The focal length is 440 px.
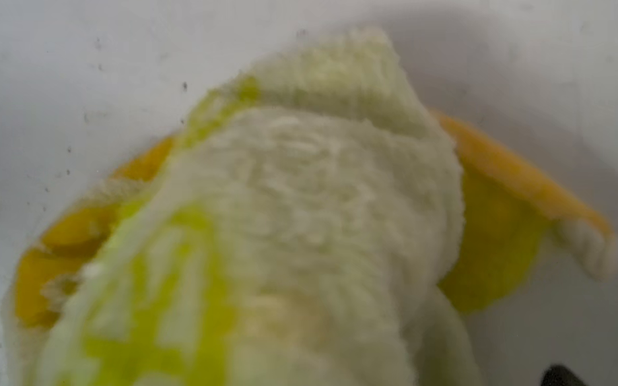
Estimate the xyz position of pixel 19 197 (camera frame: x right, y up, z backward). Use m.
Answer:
(-0.094, 0.000, -0.153)

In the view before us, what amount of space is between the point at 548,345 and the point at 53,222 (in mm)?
148

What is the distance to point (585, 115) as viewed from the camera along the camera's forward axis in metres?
0.115

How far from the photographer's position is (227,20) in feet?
0.460

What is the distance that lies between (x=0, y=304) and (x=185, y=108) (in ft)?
0.265

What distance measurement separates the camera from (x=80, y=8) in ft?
0.504

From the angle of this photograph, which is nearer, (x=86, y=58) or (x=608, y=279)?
(x=608, y=279)

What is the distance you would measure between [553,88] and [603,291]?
0.051 m

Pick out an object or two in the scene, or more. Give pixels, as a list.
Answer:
- cloth (275, 295)

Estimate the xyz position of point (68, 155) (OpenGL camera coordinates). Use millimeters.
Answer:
(-77, 12, -149)

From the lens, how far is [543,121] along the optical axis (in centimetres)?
11.7

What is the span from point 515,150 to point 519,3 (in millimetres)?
40

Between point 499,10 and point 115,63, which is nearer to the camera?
point 499,10

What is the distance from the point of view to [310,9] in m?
0.134

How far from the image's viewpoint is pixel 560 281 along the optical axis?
0.378ft

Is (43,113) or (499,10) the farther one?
(43,113)

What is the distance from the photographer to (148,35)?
14.6 centimetres

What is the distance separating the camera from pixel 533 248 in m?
0.115
